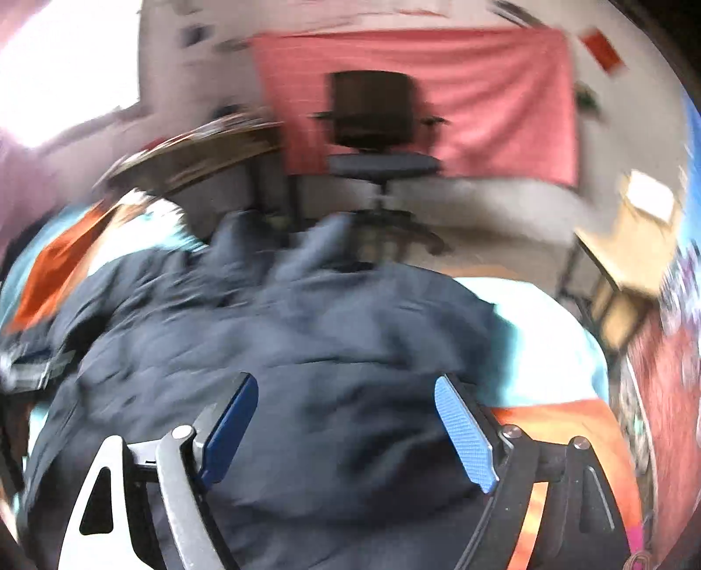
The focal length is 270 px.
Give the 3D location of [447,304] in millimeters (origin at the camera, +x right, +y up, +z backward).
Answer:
(102, -1, -258)

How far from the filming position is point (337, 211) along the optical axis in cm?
170.9

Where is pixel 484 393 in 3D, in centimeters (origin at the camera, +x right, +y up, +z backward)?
(13.4, -8.6, -22.6)

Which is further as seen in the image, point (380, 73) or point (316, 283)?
point (380, 73)

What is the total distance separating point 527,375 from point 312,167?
1560 mm

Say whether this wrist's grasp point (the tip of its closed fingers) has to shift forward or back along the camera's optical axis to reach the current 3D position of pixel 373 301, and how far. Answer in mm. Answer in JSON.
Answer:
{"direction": "forward", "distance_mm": 160}

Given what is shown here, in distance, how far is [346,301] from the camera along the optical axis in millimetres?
299

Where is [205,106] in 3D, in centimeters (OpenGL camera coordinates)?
(-78.7, 110.6, -105.5)

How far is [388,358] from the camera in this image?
220 mm

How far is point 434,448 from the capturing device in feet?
0.526

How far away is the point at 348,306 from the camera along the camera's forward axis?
29.4 centimetres

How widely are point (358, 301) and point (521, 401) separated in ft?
0.671

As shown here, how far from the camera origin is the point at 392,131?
3.828 feet

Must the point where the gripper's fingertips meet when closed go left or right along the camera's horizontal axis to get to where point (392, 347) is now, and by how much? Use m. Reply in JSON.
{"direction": "right", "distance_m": 0.039}

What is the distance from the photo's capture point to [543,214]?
131.2 cm

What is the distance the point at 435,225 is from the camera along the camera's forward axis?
1.603 metres

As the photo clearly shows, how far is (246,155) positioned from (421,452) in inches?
52.15

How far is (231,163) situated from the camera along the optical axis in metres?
0.978

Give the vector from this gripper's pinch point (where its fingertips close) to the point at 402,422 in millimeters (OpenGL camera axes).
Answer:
(38, -46, -44)

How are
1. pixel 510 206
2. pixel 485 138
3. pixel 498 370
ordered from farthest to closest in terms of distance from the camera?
pixel 510 206, pixel 485 138, pixel 498 370

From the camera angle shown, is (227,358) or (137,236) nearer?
(227,358)

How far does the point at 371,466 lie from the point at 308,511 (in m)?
0.052

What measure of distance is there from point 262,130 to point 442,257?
114.7cm

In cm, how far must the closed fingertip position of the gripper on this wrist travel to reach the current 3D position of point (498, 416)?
17.2

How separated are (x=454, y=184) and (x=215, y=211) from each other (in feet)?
4.663

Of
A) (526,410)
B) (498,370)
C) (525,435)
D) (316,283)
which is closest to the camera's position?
(525,435)

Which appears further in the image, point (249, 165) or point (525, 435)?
point (249, 165)
